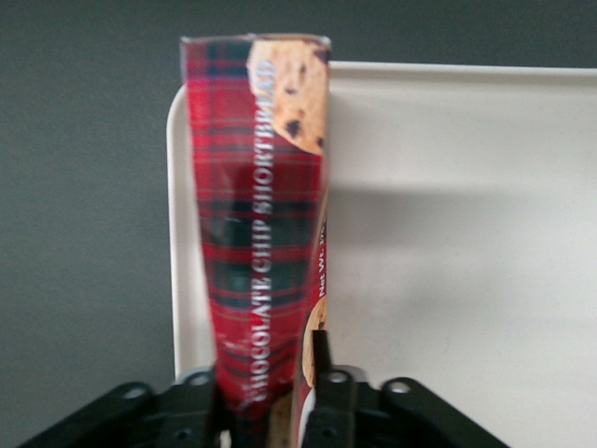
> Let me check the distance from the spot at pixel <94, 175> to the spot at pixel <298, 376>. Measure in metres.
approximately 0.155m
> So how far away from us is the box near <262, 215> in this picture? Measure in metres.
approximately 0.093m
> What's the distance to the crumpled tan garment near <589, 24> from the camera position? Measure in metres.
This image doesn't seem to have a crumpled tan garment in it.
> Tell me the distance between the camera and the spot at pixel <145, 142>. Measure in metres.
approximately 0.188m
